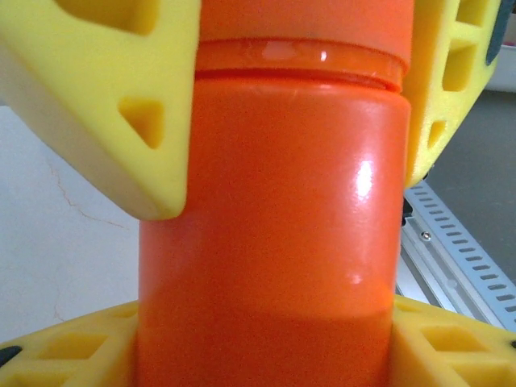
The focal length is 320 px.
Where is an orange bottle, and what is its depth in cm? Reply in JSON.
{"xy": [268, 282], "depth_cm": 5.1}
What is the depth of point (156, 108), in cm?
4.1
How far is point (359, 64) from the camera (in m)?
0.049
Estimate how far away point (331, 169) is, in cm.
5.0
